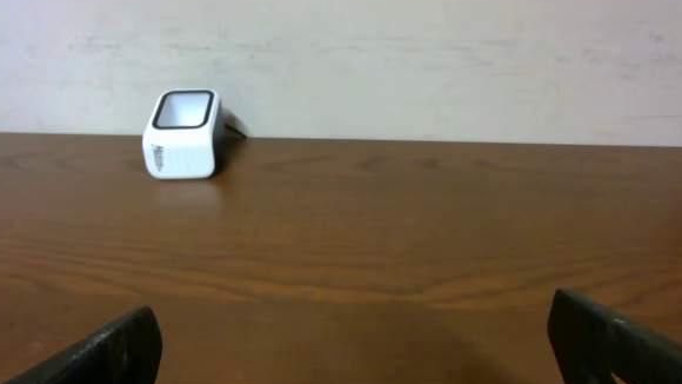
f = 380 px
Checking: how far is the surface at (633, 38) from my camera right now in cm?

51.2

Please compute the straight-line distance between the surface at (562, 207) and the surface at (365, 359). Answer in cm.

31.3

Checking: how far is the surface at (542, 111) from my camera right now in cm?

57.0

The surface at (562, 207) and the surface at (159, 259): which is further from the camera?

surface at (562, 207)

